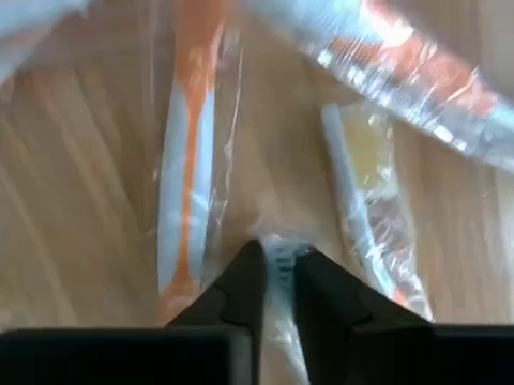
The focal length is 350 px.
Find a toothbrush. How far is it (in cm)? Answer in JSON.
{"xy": [195, 164], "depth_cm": 9.8}
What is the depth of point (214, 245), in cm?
10.4
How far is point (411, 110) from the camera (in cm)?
10.5
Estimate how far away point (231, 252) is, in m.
0.106
